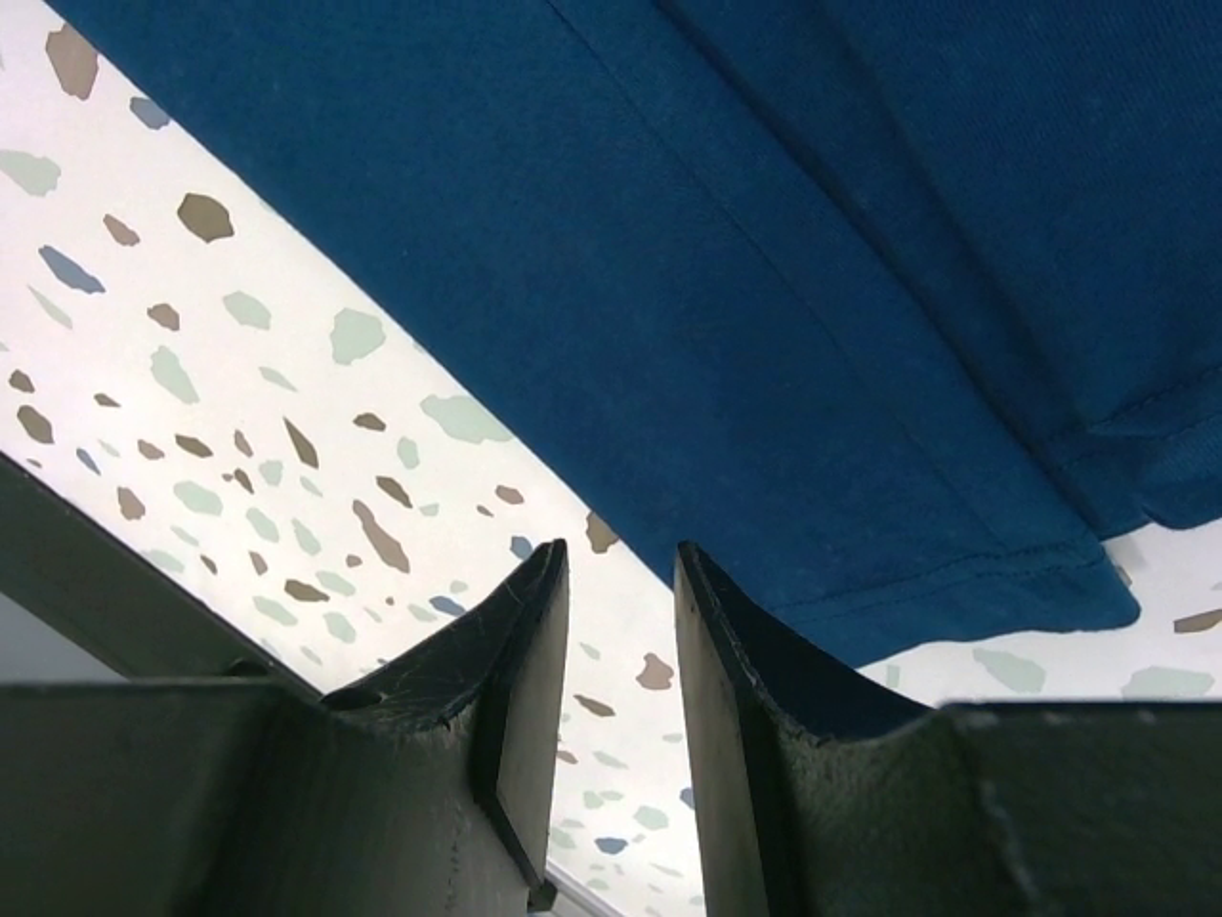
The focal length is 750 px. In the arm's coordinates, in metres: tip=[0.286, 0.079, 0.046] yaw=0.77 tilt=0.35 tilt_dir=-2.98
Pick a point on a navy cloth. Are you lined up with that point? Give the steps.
Navy cloth: pixel (837, 287)
Spot straight below the gripper: (668, 446)
Error right in the image ≈ 0.033 m
Error up in the image ≈ 0.046 m
Image right, in the arm's axes = (cos(yaw), sin(yaw)) = (cos(0.77), sin(0.77)) = (0.718, 0.696)
Image up, in the arm's axes = (-sin(yaw), cos(yaw)) = (-0.696, 0.718)
Move = error right × image right + error up × image up = 0.033 × (0.718, 0.696) + 0.046 × (-0.696, 0.718) = (-0.008, 0.056) m
Target = tip + move = (0.286, 0.079) + (-0.008, 0.056) = (0.278, 0.135) m
Distance to move = √((-0.008)² + 0.056²) = 0.057 m
Lined up (within 0.02 m)? 0.057 ≥ 0.02, so no
